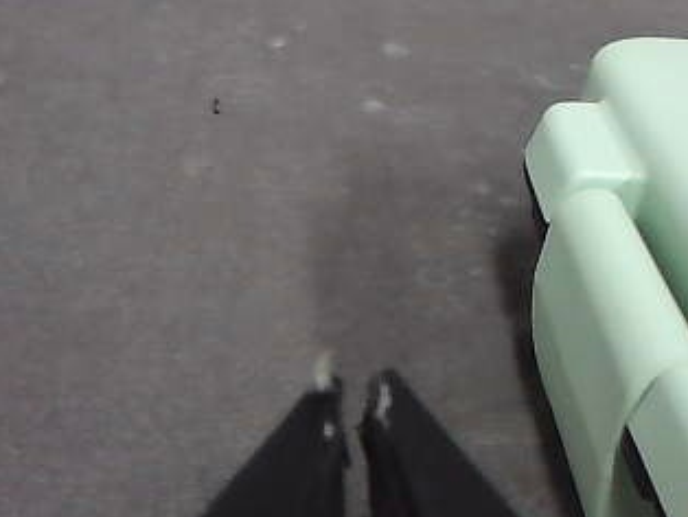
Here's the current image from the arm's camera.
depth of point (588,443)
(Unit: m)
Roughly 0.257 metres
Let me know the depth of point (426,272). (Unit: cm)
Roughly 36.7 centimetres
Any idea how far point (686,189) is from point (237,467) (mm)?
Roughly 145 millimetres
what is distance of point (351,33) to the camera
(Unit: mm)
Roughly 543 millimetres
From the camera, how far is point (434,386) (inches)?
Roughly 12.5 inches
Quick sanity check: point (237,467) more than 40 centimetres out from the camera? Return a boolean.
False
